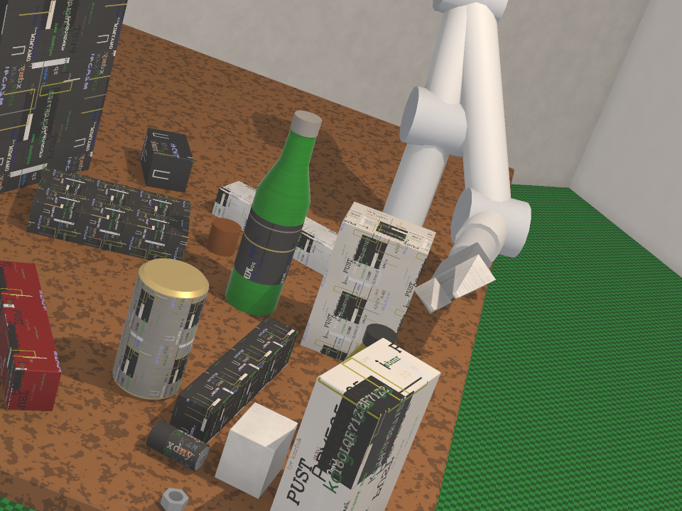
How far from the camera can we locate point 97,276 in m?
1.281

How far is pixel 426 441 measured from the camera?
47.00 inches

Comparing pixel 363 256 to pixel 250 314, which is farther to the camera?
pixel 250 314

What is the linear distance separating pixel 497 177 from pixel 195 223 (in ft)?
1.234

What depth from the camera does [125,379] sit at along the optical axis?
1.103 meters

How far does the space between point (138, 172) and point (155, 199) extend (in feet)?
0.523

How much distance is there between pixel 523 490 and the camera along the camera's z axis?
288.1 centimetres

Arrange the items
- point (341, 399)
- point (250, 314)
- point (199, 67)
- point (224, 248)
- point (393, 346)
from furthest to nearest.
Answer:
1. point (199, 67)
2. point (224, 248)
3. point (250, 314)
4. point (393, 346)
5. point (341, 399)

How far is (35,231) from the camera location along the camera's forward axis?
4.326 ft

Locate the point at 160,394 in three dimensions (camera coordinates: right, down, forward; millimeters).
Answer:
(-170, 131, 1109)

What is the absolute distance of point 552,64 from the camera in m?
4.518

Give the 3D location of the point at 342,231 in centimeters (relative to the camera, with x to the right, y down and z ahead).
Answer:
(0.1, -2.5, 121.9)

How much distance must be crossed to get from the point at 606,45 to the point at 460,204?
3348 mm

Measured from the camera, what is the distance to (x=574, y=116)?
4.724 meters

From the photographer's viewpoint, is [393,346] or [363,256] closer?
[393,346]

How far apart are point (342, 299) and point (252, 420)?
246 millimetres

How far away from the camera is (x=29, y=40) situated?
129.3cm
